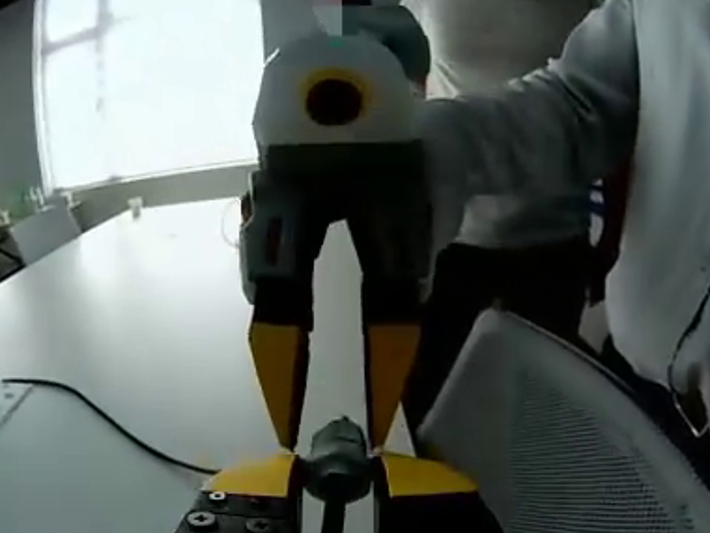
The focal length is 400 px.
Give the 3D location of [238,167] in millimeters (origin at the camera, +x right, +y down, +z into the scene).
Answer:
(-703, -606, 2274)

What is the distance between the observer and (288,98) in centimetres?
15.6

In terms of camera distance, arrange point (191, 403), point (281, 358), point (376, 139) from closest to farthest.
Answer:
1. point (281, 358)
2. point (376, 139)
3. point (191, 403)

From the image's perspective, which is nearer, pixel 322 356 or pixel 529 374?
pixel 529 374

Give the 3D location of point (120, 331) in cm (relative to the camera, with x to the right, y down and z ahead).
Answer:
(-43.5, 12.0, 63.6)

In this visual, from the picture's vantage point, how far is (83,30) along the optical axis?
1897mm

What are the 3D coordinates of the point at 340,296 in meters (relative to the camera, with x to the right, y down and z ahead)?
(-0.027, 0.057, 0.757)

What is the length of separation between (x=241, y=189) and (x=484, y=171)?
7.248ft

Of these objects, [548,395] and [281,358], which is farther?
[548,395]

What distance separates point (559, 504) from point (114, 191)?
2750mm

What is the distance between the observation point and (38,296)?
810 millimetres

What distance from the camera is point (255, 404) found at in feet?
1.495

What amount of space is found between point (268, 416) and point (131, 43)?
2640mm

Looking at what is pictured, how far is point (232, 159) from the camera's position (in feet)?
7.561

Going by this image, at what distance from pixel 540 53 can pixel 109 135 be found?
2.595 m

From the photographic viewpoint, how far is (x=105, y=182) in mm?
2224

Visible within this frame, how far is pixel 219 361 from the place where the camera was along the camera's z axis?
0.546 meters

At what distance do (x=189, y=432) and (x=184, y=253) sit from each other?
0.783 m

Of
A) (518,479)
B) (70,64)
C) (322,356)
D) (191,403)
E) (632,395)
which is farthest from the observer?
(70,64)

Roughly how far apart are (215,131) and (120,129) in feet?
2.261

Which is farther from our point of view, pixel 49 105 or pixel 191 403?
pixel 49 105

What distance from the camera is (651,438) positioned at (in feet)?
0.584

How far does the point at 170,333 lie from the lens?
0.628m
